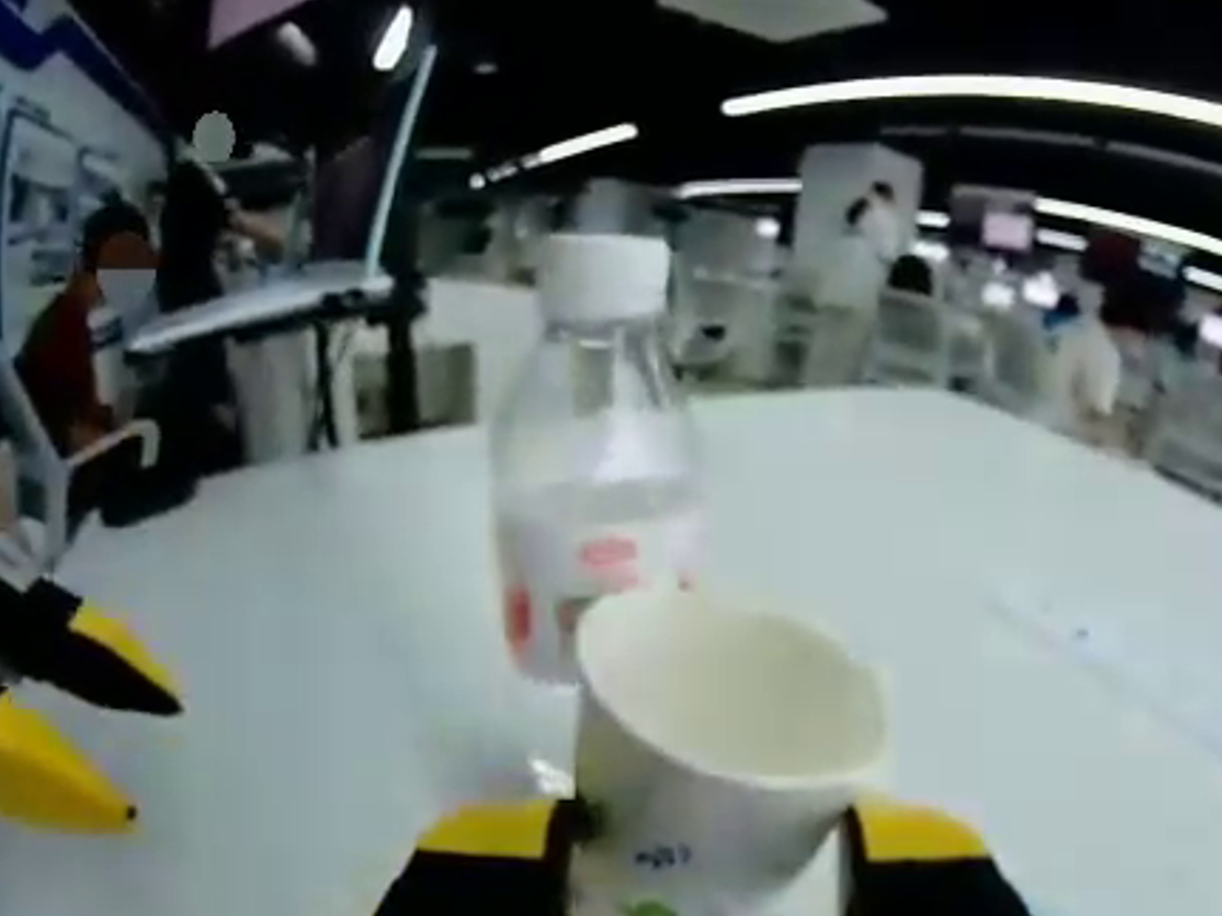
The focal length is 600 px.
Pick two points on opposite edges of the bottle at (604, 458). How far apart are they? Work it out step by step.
Real size ≈ 5.4 cm
Edge pixels: (491, 458), (698, 458)
Size in the image = 698 − 491 = 207 px
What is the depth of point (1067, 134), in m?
3.073
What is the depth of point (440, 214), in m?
3.958
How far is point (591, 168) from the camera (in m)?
4.122
